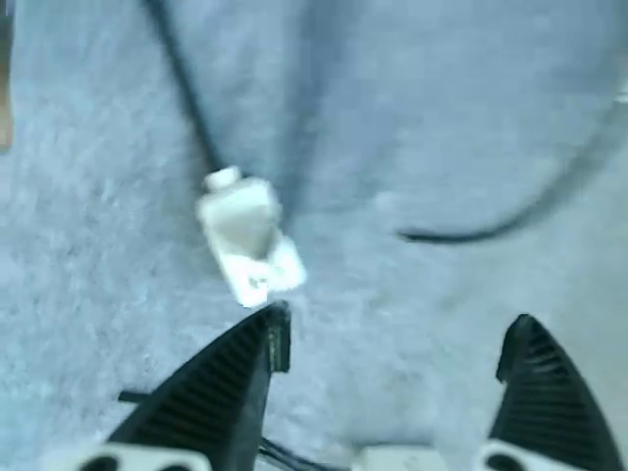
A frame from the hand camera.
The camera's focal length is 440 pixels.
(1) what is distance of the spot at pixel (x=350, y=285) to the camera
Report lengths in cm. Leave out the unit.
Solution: 21.3
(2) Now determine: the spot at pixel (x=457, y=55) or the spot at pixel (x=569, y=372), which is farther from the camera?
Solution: spot at pixel (x=457, y=55)
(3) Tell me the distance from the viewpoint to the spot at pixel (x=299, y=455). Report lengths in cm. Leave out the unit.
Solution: 24.7
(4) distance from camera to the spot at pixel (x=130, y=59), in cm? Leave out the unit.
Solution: 16.5
